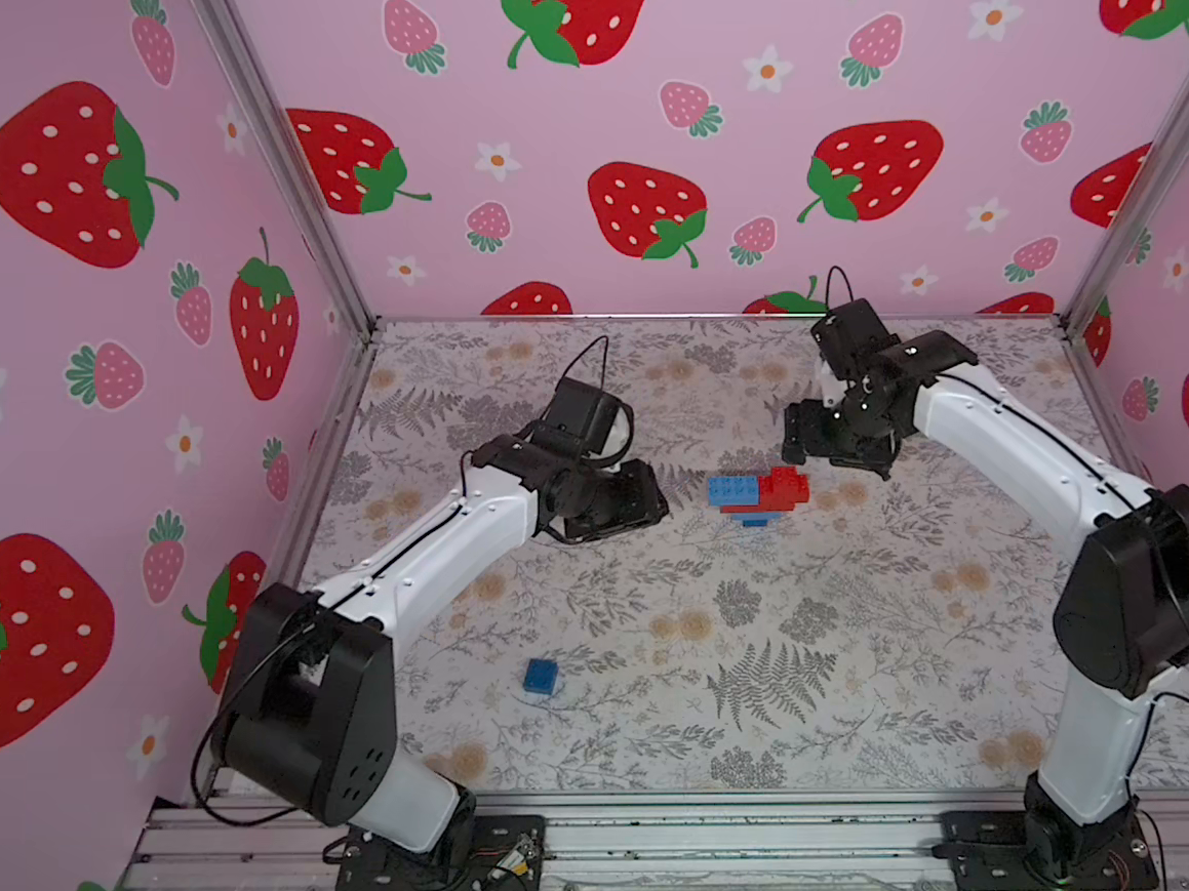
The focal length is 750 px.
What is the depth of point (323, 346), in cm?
119.2
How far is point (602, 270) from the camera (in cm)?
118.5
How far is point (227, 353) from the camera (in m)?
0.927
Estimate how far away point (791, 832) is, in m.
0.779
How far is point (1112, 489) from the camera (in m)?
0.514
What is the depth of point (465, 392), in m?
1.146
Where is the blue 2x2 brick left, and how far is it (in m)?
(541, 675), 0.858 m
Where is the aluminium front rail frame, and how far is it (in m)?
(965, 875), 0.739 m
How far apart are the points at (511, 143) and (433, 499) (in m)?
0.503
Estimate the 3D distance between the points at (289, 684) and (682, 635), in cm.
50.5
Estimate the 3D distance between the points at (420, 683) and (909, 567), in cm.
61.1
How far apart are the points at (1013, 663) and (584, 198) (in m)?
0.835
